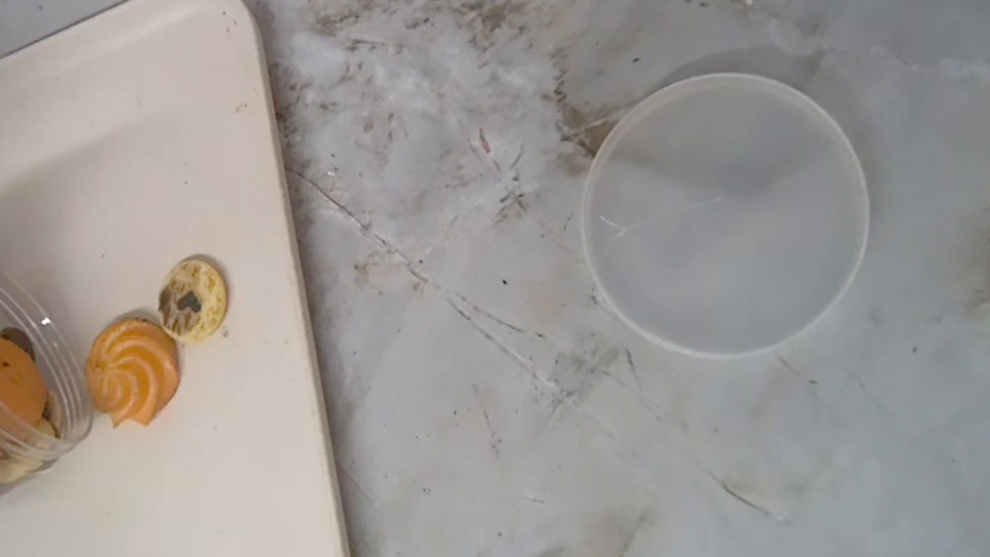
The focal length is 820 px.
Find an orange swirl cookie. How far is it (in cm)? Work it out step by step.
Pixel: (133, 356)
Opposite edges: (132, 319), (132, 421)
Span in the image = 421 - 319 = 102 px
True span ≈ 3.8 cm
Depth = focal length × true span / span in the image = 820 × 3.8 / 102 = 30.5 cm
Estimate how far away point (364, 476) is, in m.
0.297
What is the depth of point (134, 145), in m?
0.346
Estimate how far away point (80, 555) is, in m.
0.332
